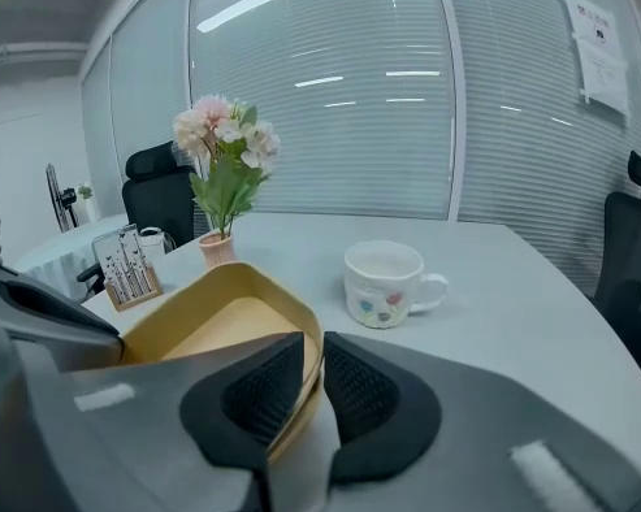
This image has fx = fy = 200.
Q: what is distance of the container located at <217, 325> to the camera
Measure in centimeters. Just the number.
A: 15.1
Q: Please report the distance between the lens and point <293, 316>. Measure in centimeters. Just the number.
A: 14.8
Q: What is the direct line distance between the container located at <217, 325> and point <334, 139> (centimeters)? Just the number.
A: 65.2
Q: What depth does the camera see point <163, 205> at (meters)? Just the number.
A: 0.833
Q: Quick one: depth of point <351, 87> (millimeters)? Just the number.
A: 497
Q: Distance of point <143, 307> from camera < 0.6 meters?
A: yes
